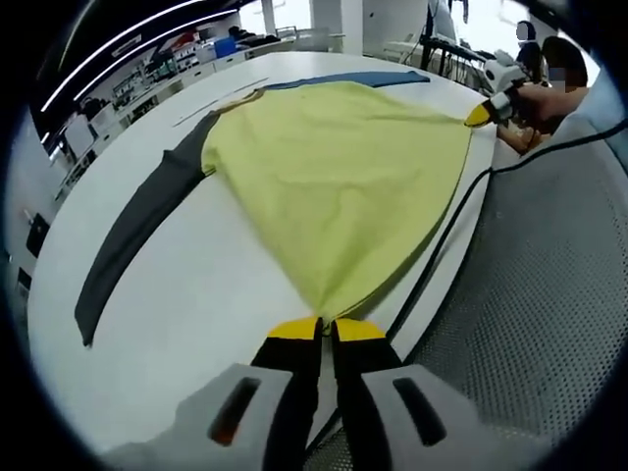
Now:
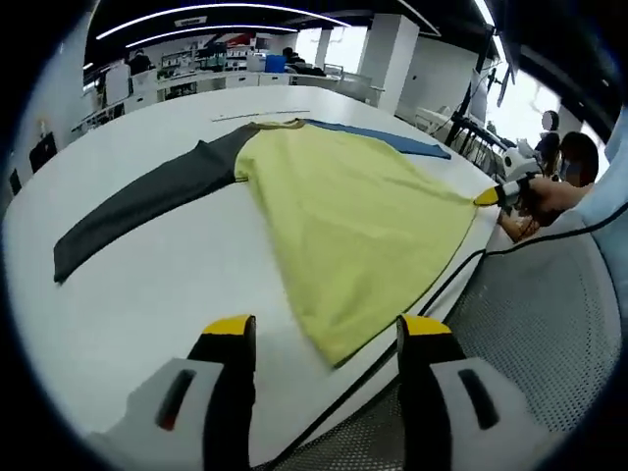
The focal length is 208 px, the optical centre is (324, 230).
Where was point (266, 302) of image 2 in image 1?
[259, 293]
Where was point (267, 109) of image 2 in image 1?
[225, 92]
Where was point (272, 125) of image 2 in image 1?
[231, 105]
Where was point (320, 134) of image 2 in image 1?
[281, 96]
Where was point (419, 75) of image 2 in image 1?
[375, 11]
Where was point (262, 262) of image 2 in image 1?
[246, 251]
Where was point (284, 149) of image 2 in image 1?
[246, 125]
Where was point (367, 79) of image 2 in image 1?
[324, 30]
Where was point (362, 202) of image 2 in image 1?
[340, 150]
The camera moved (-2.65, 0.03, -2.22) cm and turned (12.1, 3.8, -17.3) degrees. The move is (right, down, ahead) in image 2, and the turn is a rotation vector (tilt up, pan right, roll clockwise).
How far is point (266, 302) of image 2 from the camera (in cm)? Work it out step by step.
Same point in image 1: (259, 293)
Lens distortion: small
With the camera's turn undone = (259, 293) rotated by (-12.1, -3.8, 17.3) degrees = (213, 319)
Shift in x = 213 - 266 = -53 px
Pixels from centre = 213 - 324 = -111 px
Depth = (focal length * move right - pixels from centre * move ahead) / shift = (208 * (-2.65) - (-111) * (-2.22)) / (-53) = (-551.2 - 246.42) / (-53) = -797.62 / (-53) = 15.0 cm
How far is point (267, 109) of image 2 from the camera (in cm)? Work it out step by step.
Same point in image 1: (225, 92)
Lens distortion: too large to triangulate
Estimated depth ≈ 51.0 cm
